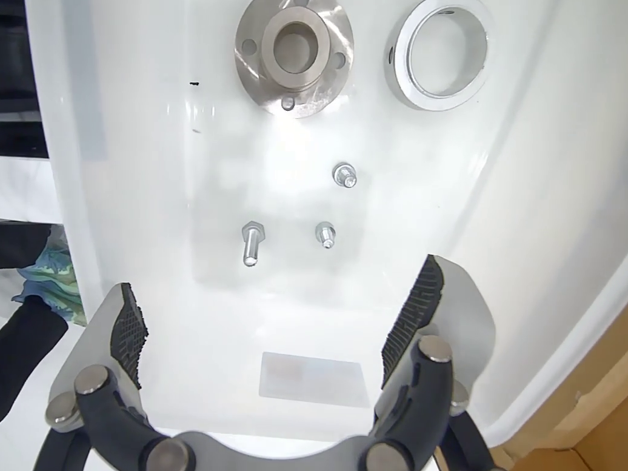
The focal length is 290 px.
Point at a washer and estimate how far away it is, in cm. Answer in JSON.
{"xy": [463, 9], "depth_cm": 12.0}
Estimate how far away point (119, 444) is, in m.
0.064
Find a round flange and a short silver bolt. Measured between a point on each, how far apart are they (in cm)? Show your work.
Round flange: pixel (302, 16), depth ≈ 11.4 cm
Short silver bolt: pixel (326, 233), depth ≈ 18.1 cm
Gap in the image plane ≈ 8.4 cm
Depth gap = 18.1 − 11.4 = 6.7 cm
Distance = √(gap in the image plane² + depth gap²) = √(8.4² + 6.7²) = 10.7 cm
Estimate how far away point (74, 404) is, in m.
0.075
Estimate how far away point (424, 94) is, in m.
0.136
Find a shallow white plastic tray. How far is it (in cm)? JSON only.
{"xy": [539, 184], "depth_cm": 16.9}
